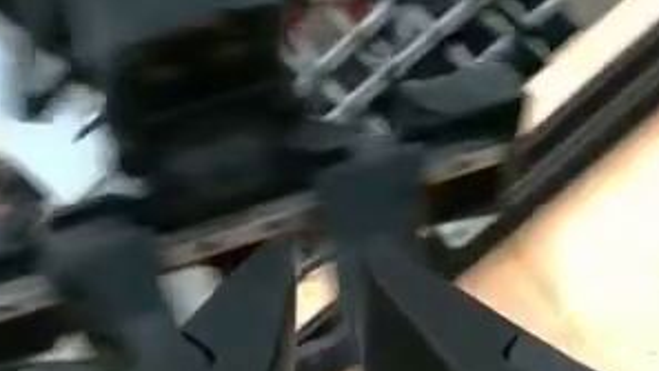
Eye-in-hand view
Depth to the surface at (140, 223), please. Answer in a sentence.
Seen from the camera, the surface at (140, 223) lies at a depth of 19.5 cm.
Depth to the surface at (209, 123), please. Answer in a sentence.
Seen from the camera, the surface at (209, 123) lies at a depth of 19.9 cm.
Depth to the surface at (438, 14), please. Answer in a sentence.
Seen from the camera, the surface at (438, 14) lies at a depth of 217.2 cm.
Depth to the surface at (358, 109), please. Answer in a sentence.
Seen from the camera, the surface at (358, 109) lies at a depth of 223.0 cm.
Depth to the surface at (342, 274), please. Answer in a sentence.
Seen from the camera, the surface at (342, 274) lies at a depth of 19.4 cm.
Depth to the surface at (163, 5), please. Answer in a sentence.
Seen from the camera, the surface at (163, 5) lies at a depth of 16.1 cm.
